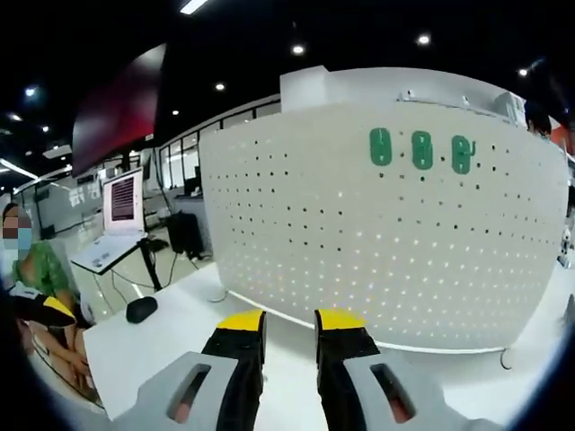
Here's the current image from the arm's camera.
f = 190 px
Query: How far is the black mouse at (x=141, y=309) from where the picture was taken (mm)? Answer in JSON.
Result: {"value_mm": 311}
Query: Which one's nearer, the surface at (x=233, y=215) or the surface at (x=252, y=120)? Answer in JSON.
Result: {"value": "surface at (x=252, y=120)"}
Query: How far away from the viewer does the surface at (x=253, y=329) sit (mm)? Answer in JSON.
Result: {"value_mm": 80}
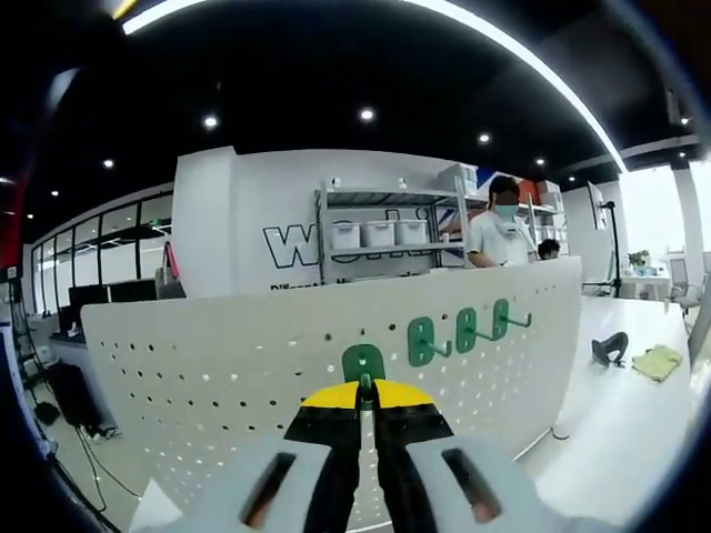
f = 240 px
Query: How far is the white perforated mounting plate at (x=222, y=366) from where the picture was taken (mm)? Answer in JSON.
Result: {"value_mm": 147}
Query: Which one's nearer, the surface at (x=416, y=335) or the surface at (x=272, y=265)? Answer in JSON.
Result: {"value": "surface at (x=416, y=335)"}
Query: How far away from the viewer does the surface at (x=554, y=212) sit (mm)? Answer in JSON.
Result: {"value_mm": 3080}
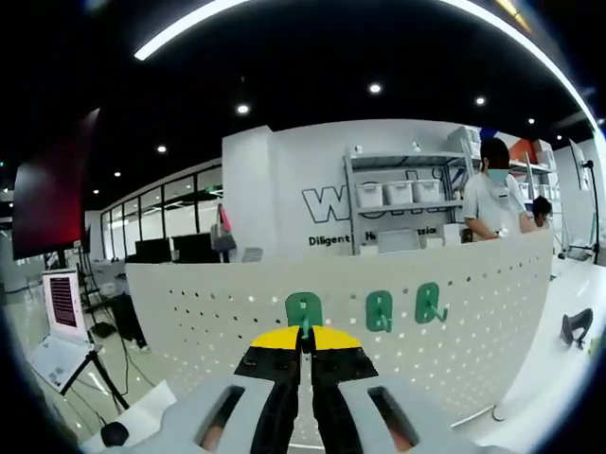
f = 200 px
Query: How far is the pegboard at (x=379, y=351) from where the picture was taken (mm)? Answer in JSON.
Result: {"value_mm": 176}
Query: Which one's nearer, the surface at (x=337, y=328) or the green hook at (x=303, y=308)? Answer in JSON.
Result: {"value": "green hook at (x=303, y=308)"}
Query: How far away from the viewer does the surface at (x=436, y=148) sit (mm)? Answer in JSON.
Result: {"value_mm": 2269}
